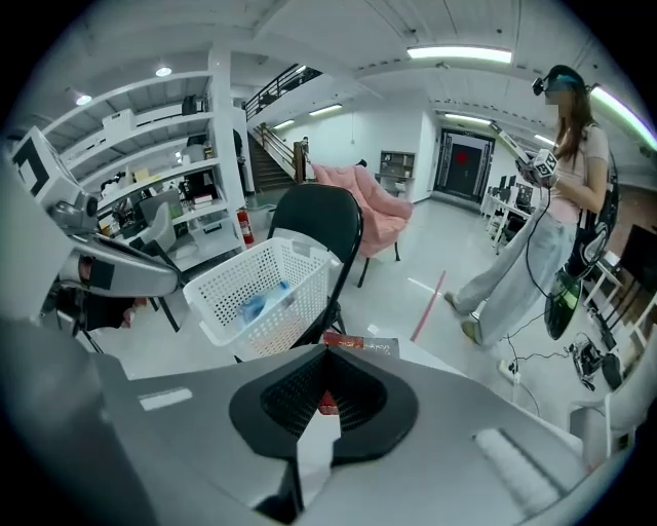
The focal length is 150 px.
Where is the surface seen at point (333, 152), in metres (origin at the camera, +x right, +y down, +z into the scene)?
(0.128, -3.606, 4.185)

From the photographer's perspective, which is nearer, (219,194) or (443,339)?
(443,339)

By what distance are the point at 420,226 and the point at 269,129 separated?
6.02 metres

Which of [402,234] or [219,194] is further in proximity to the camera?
[402,234]

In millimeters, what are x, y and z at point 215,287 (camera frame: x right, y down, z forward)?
(-336, 55, 398)

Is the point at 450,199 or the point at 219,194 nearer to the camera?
the point at 219,194

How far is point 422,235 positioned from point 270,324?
2.38 metres

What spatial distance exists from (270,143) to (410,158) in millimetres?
4464

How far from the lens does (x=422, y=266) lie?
1.45 metres

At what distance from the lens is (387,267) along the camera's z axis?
1.45 meters

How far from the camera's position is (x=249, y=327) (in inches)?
9.76

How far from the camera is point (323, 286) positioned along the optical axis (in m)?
0.46

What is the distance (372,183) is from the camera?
1361 mm

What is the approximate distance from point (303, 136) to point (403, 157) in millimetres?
3699

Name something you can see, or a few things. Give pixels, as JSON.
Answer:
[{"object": "person", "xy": [533, 237]}, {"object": "dark red packet", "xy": [348, 342]}]

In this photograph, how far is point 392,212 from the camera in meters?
1.25

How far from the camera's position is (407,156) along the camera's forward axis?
2.94 meters

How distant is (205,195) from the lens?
1158 millimetres
